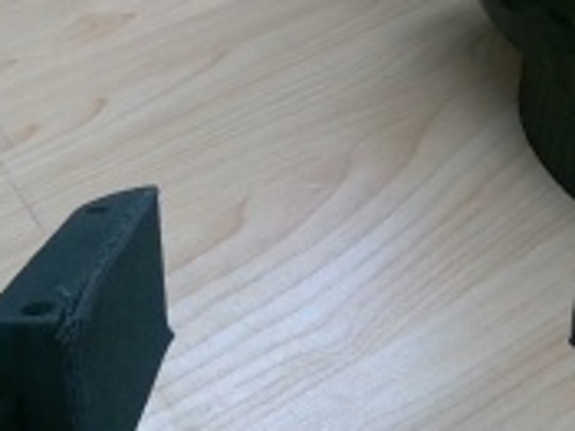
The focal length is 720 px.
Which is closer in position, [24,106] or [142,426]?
[142,426]

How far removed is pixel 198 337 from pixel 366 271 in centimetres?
6.3

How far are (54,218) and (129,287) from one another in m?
0.20

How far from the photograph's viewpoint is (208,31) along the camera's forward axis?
0.37 metres

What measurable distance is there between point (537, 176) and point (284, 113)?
111mm

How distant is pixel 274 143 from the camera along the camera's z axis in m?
0.30

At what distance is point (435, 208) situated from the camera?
10.70 inches

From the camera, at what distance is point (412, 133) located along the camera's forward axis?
0.30 metres

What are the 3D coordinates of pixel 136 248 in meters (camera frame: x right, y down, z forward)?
(-0.020, 0.004, 0.095)

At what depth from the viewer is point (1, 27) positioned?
381mm

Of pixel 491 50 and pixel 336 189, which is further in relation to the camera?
pixel 491 50

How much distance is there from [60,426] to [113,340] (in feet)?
0.04

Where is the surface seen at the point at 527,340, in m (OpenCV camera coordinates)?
(0.078, 0.040, 0.227)

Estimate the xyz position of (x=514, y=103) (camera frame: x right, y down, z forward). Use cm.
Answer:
(10.2, -5.0, 31.7)

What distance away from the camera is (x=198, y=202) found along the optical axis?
0.28 meters

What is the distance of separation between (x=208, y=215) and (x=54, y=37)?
161mm

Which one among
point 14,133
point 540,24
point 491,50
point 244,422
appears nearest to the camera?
point 244,422

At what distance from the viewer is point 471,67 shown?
1.108 feet

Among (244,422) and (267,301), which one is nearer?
(244,422)

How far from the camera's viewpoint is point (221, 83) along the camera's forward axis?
336 millimetres

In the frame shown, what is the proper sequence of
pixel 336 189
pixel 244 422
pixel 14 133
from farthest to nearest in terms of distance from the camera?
pixel 14 133 > pixel 336 189 > pixel 244 422

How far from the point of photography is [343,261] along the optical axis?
10.03 inches

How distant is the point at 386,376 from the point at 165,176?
0.413 ft
